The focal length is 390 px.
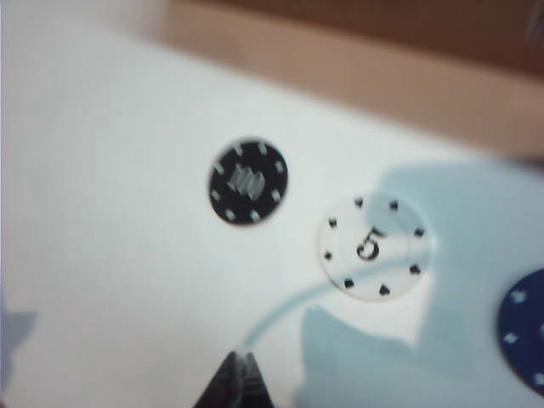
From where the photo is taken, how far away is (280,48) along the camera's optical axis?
0.172m

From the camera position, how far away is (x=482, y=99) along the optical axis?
0.131 m

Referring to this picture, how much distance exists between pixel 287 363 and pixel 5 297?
184 millimetres

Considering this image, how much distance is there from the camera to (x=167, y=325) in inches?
6.74

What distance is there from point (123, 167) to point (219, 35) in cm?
8.3

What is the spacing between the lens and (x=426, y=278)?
0.419ft

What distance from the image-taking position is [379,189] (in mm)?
140

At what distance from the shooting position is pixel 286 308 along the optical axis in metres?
0.147

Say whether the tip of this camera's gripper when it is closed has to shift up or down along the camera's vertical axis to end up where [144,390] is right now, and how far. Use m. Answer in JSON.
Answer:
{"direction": "down", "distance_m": 0.045}

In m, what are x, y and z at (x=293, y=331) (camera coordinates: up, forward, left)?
(-0.048, 0.145, -0.006)

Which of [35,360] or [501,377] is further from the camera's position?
[35,360]

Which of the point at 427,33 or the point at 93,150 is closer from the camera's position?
the point at 427,33

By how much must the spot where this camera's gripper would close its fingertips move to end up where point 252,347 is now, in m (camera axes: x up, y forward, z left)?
(-0.019, 0.055, 0.001)

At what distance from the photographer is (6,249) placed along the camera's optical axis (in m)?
0.235

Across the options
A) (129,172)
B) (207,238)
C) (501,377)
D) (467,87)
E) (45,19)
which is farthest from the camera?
(45,19)

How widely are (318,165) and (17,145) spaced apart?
0.686ft

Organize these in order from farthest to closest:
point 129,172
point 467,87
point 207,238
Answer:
point 129,172 → point 207,238 → point 467,87

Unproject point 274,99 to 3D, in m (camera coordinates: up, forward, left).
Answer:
(0.045, 0.168, 0.001)

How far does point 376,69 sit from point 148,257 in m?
0.131

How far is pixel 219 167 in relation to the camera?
0.174 metres

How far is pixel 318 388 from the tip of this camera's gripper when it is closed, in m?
0.055

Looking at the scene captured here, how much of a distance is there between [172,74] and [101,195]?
0.241ft

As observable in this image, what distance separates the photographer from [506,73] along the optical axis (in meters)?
0.129

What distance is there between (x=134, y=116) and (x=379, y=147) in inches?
5.19

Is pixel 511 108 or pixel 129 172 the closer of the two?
pixel 511 108

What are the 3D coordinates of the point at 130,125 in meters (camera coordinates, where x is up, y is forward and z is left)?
(0.041, 0.206, 0.078)

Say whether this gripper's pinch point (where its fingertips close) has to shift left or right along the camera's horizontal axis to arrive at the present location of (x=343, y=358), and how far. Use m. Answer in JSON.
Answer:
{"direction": "right", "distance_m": 0.032}
